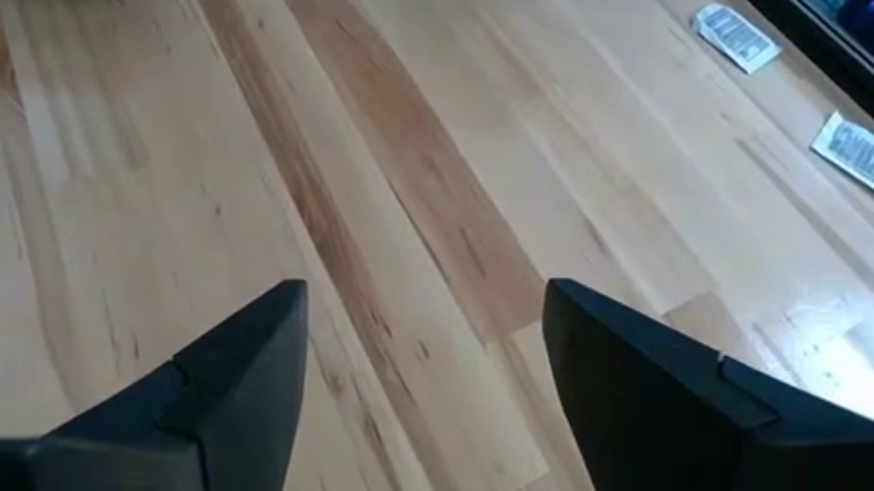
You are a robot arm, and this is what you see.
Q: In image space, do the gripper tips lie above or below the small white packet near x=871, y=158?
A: Below
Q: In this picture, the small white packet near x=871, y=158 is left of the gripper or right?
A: Right
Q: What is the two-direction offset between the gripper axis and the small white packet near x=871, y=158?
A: Right 298 millimeters, then down 57 millimeters
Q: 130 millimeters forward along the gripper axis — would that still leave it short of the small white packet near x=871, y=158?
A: Yep
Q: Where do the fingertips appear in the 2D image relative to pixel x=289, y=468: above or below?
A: Above
